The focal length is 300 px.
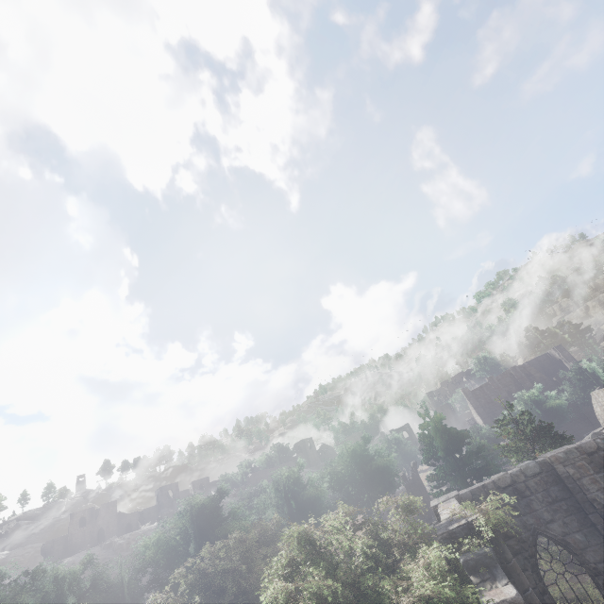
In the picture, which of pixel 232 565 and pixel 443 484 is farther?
pixel 443 484

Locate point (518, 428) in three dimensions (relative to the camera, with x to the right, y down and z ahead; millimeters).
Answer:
(13705, 8032, 19109)

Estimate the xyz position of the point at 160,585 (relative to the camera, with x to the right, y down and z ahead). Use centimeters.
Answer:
(-1316, 2646, 2817)

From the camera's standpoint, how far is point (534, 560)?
11.1 meters

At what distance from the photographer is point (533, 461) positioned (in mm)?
12203

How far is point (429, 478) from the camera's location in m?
27.6

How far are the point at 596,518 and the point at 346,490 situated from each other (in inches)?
1397

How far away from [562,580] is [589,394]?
36449 millimetres

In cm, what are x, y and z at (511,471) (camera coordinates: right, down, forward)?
(868, 700, 1248)

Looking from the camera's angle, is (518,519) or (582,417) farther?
(582,417)

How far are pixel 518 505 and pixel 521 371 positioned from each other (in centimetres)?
5328

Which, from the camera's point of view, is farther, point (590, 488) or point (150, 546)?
point (150, 546)

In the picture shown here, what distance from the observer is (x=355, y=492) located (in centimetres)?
4084

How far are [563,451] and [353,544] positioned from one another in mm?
9713

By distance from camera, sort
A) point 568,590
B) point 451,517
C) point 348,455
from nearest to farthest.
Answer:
point 451,517 < point 568,590 < point 348,455

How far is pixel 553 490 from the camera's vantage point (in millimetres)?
11711

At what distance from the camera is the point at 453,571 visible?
852 centimetres

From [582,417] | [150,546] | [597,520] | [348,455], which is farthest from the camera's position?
[582,417]

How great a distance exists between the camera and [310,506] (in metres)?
38.2

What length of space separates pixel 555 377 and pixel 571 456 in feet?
174

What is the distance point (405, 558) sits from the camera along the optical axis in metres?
8.39

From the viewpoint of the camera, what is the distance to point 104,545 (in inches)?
2896

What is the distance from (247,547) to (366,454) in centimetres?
2567
